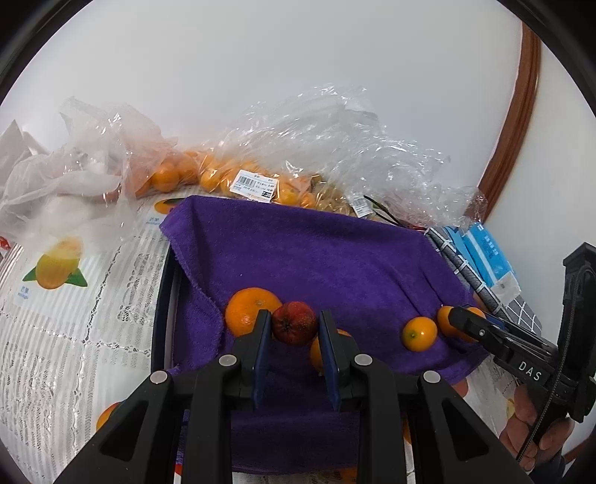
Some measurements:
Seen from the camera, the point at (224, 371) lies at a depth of 68 mm.
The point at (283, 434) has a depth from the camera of 83 mm.
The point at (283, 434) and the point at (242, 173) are 294 mm apart.
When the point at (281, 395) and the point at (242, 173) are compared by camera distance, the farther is the point at (242, 173).
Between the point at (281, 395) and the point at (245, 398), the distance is 71 mm.
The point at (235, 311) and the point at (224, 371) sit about 71 mm from each other.
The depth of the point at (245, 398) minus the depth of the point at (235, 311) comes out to -76 mm.
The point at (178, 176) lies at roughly 271 mm from the camera.
